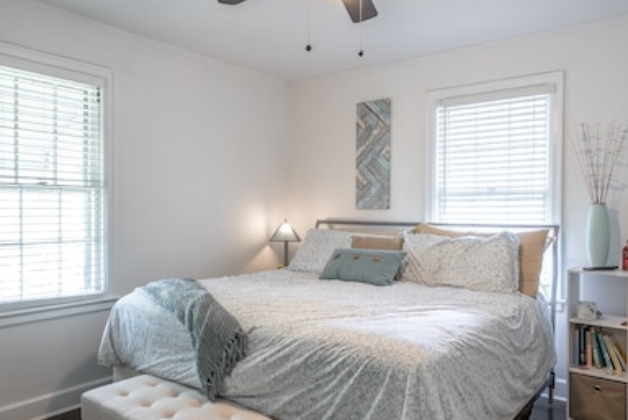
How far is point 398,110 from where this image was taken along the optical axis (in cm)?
436

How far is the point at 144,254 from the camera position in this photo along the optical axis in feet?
12.2

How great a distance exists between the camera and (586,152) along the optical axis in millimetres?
3602

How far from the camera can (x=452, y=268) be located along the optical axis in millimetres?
3393

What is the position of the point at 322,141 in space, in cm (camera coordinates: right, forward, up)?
(7, 484, 66)

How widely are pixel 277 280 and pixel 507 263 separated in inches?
58.4

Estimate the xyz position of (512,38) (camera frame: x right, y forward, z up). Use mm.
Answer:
(1442, 3826, 1261)

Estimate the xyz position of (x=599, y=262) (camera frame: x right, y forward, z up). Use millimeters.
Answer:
(1759, 3314, -323)

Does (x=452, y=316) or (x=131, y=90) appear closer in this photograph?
(x=452, y=316)

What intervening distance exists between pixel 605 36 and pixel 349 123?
6.59 ft

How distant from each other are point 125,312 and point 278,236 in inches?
78.2

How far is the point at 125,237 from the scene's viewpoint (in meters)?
3.56

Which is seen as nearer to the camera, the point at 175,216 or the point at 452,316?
the point at 452,316

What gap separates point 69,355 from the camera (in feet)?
10.6

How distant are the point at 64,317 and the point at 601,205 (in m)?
3.50

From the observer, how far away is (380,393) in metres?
1.85

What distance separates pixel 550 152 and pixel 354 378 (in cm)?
256

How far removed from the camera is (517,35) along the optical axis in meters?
3.78

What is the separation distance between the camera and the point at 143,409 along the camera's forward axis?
211 centimetres

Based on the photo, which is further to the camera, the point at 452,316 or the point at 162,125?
the point at 162,125

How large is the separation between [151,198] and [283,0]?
1734 millimetres

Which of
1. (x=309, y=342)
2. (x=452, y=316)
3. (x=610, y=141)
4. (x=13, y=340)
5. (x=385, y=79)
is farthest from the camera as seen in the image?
(x=385, y=79)

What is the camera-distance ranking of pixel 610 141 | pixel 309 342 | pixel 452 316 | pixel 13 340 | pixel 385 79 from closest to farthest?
pixel 309 342, pixel 452 316, pixel 13 340, pixel 610 141, pixel 385 79
